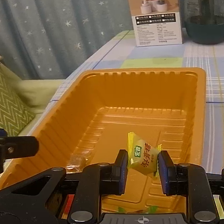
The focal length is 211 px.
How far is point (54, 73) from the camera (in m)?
1.08
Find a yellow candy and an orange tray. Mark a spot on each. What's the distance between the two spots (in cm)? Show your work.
Yellow candy: pixel (143, 156), depth ≈ 14.0 cm
Orange tray: pixel (144, 75), depth ≈ 33.6 cm
Gap across the image ≈ 8.2 cm
Depth gap = 33.6 − 14.0 = 19.6 cm
Total distance = √(gap across the image² + depth gap²) = √(8.2² + 19.6²) = 21.2 cm
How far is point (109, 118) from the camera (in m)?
0.36
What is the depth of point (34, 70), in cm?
108.7
